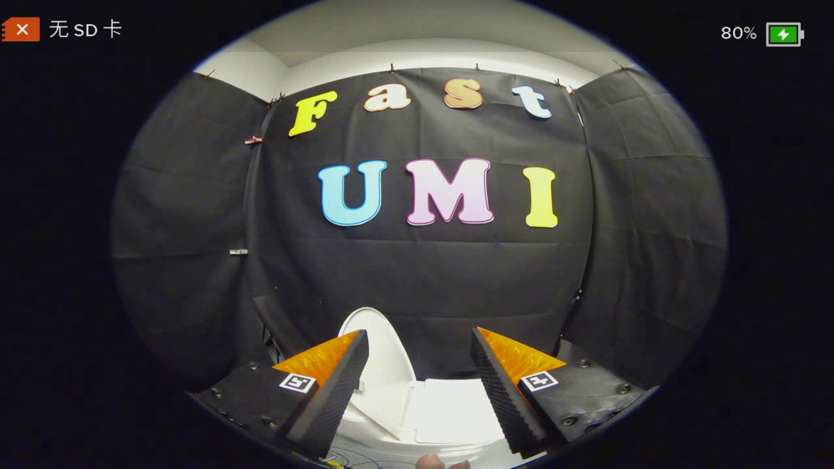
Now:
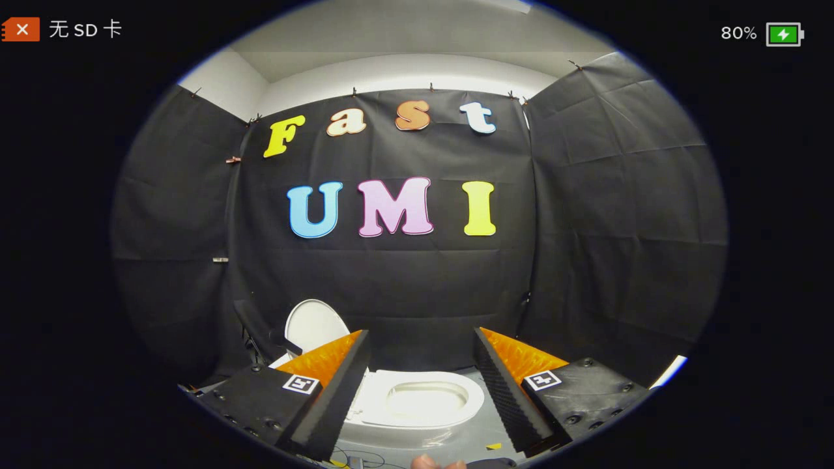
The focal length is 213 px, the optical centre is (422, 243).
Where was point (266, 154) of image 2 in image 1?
[291, 132]
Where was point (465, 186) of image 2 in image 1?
[526, 172]
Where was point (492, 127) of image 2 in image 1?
[548, 113]
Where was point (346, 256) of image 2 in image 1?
[391, 248]
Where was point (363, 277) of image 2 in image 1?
[410, 272]
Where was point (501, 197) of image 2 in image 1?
[562, 186]
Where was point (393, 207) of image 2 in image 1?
[448, 191]
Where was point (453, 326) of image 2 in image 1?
[505, 326]
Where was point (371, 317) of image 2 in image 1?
[415, 318]
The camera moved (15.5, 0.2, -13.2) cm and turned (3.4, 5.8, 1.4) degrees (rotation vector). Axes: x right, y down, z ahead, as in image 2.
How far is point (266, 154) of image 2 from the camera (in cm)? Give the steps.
Match in image 1: (291, 132)
Lens distortion: too large to triangulate
Estimated depth ≈ 98.2 cm
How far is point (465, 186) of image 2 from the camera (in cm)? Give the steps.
Match in image 1: (526, 172)
Lens distortion: too large to triangulate
Estimated depth ≈ 102.8 cm
